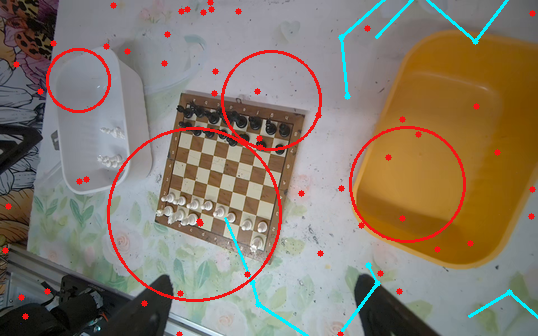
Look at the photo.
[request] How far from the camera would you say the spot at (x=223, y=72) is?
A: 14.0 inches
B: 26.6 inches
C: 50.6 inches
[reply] A: 14.0 inches
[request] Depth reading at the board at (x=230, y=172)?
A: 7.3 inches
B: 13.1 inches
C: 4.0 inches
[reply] B: 13.1 inches
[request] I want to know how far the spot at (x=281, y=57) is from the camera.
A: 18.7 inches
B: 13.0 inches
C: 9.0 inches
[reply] B: 13.0 inches
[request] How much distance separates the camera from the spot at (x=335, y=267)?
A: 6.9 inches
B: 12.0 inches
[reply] B: 12.0 inches
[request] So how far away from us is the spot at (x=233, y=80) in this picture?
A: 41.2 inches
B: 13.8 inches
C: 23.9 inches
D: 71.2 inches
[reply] B: 13.8 inches
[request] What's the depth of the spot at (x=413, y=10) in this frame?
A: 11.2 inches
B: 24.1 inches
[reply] A: 11.2 inches
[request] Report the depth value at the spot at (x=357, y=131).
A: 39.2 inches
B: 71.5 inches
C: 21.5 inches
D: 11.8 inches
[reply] D: 11.8 inches
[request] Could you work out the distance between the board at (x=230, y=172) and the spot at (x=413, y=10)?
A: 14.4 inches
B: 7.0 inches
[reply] A: 14.4 inches
